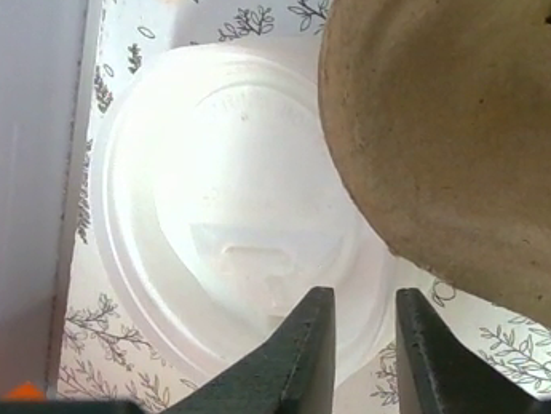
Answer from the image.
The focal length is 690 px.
The flat white lid @ (211, 208) appears at a camera distance of 18.7 cm.
Ranking the spot at pixel (280, 157) and the spot at pixel (98, 168) by depth, the farther comes out as the spot at pixel (98, 168).
With the spot at pixel (259, 11) set to zero depth, the spot at pixel (168, 400) sits at 8.2 cm.
From the viewpoint of this photo, the spot at pixel (494, 325) is 20.4 cm away.
Seen from the camera, the spot at pixel (232, 397) lies at a depth of 8.7 cm.
The 3D distance between the spot at pixel (232, 397) and the flat white lid @ (211, 208) comes to 10.4 cm.
